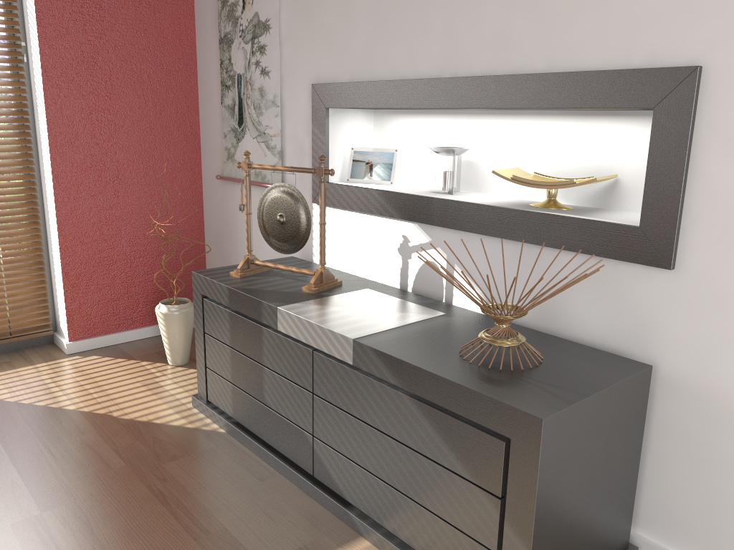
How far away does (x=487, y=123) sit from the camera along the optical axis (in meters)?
2.37

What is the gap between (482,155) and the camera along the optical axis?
7.91 feet

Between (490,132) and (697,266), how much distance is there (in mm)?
979

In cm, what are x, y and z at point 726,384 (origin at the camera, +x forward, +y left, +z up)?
(161, -91, -28)

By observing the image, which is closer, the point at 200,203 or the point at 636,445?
the point at 636,445

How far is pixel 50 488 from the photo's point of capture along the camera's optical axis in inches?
84.5

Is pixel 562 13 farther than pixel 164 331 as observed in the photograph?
No

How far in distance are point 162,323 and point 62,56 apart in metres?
1.37

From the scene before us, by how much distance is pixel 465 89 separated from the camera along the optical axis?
2.09 metres

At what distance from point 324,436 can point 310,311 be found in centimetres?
40

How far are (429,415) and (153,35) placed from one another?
265 cm

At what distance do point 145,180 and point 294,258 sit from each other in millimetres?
1121

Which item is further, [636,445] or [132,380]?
[132,380]

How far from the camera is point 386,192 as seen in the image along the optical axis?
2451mm

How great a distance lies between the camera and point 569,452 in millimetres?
1481

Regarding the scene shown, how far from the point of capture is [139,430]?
2.55 metres

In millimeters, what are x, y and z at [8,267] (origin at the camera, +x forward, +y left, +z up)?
(3251, 1831, 38)

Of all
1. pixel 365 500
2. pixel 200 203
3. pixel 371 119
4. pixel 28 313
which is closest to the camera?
pixel 365 500

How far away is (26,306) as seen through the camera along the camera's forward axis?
334cm

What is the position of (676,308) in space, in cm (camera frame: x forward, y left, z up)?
(168, -82, -9)

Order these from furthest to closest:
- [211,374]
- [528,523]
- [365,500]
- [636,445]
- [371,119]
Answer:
[371,119] > [211,374] > [365,500] > [636,445] > [528,523]

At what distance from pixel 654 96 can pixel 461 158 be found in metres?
0.93

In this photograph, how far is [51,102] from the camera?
3.07 m
